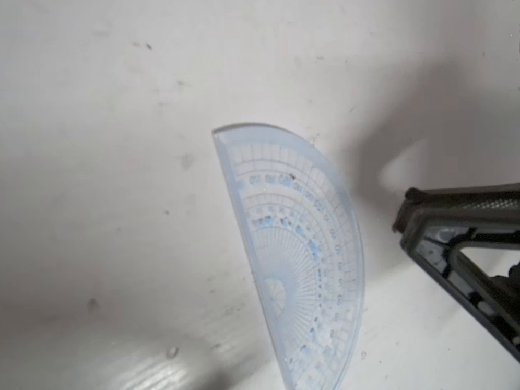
So how long's the half-round protractor seen at (293, 207) (centimeters)? Answer in JSON.
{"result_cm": 9.9}
Report the depth value at the half-round protractor seen at (293, 207). Use centimeters. Answer in JSON.
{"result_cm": 12.2}
